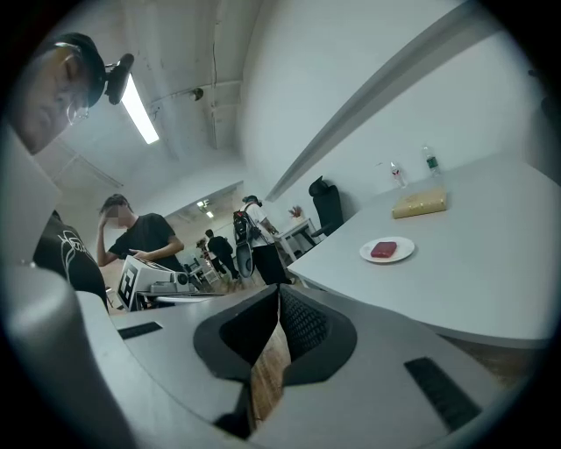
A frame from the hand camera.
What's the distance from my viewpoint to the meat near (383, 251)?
0.32 m
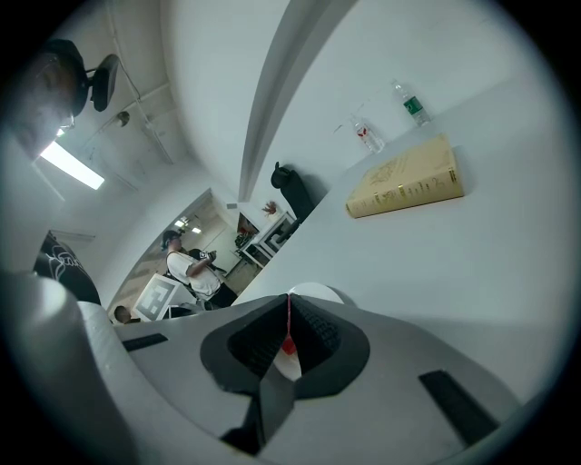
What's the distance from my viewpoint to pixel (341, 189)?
0.58 m
